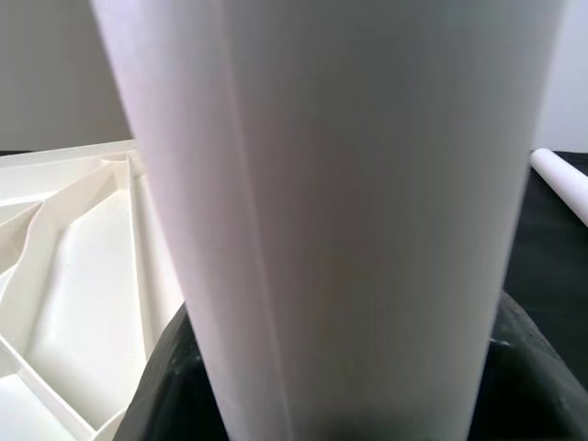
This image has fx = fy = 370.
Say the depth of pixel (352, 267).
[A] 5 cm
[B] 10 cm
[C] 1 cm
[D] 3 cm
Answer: [A] 5 cm
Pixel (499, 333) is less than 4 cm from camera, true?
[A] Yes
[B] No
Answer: [B] No
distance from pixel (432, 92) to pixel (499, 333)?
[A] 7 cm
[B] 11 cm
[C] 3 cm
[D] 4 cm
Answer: [D] 4 cm
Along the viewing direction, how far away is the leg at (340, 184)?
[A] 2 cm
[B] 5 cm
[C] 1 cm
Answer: [B] 5 cm
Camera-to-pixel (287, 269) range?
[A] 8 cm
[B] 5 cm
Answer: [B] 5 cm
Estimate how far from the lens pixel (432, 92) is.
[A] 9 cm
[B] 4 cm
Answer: [B] 4 cm
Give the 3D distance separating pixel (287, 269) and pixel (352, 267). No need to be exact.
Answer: 1 cm
